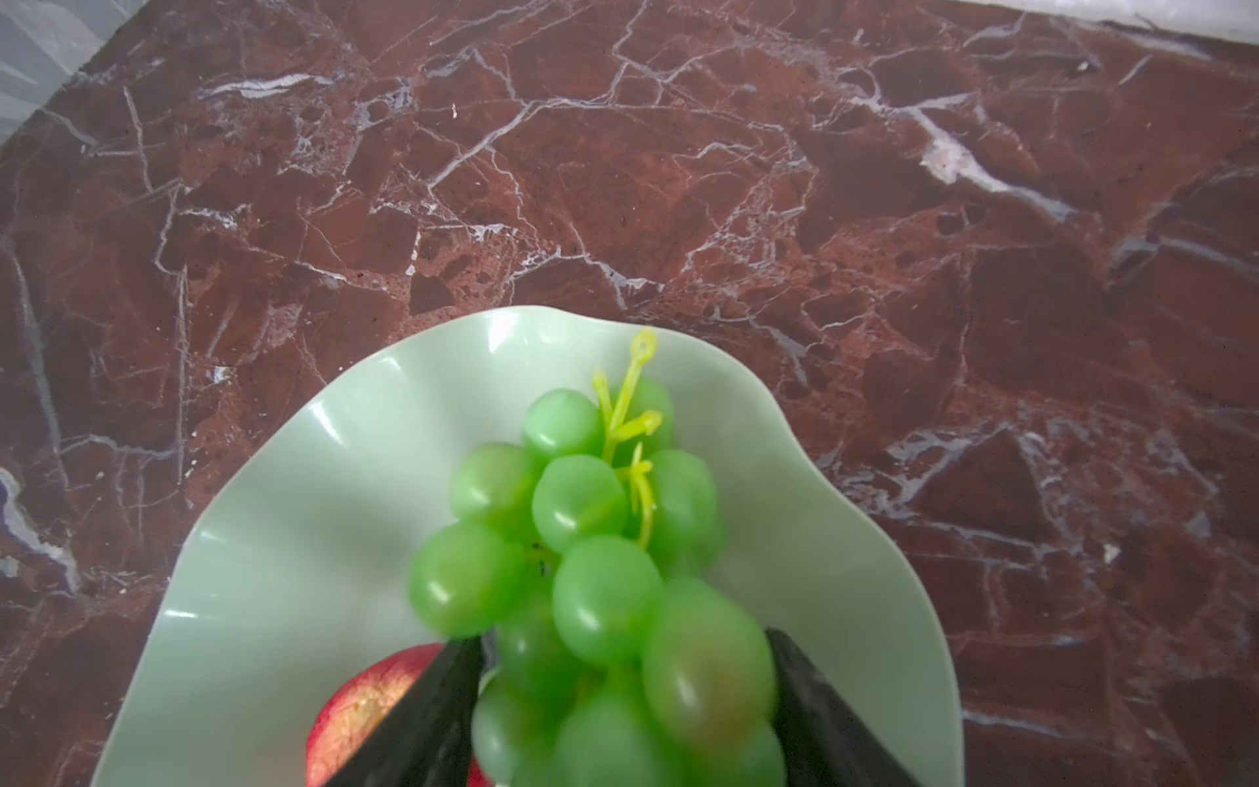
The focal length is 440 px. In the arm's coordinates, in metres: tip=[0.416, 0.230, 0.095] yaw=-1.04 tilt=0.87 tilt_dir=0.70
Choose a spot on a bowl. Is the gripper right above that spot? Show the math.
Bowl: pixel (286, 608)
Where the gripper would land: (652, 622)
Gap right in the picture ≈ -0.124 m
Gap up in the picture ≈ 0.007 m
Picture right, in the arm's axes = (cos(yaw), sin(yaw)) = (cos(-1.04), sin(-1.04)) = (0.506, -0.862)
Picture up, in the arm's axes = (-sin(yaw), cos(yaw)) = (0.862, 0.506)
Move = gap right × picture right + gap up × picture up = -0.124 × (0.506, -0.862) + 0.007 × (0.862, 0.506) = (-0.057, 0.110) m
Target = tip + move = (0.416, 0.230) + (-0.057, 0.110) = (0.359, 0.340) m
Distance to move = √((-0.057)² + 0.110²) = 0.124 m
Lined up (within 0.02 m)? 0.124 ≥ 0.02, so no
